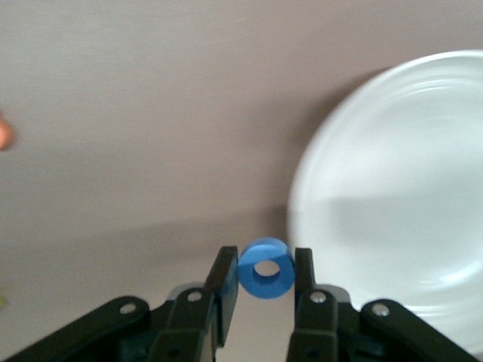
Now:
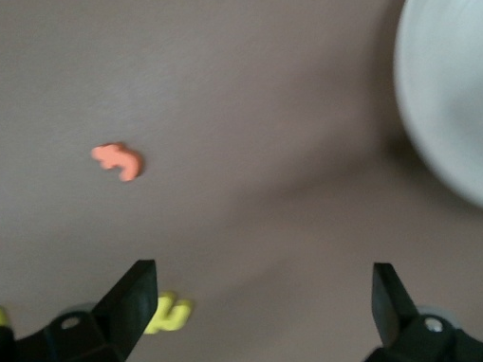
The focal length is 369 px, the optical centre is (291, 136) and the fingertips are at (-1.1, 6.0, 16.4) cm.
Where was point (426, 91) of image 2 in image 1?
[325, 183]
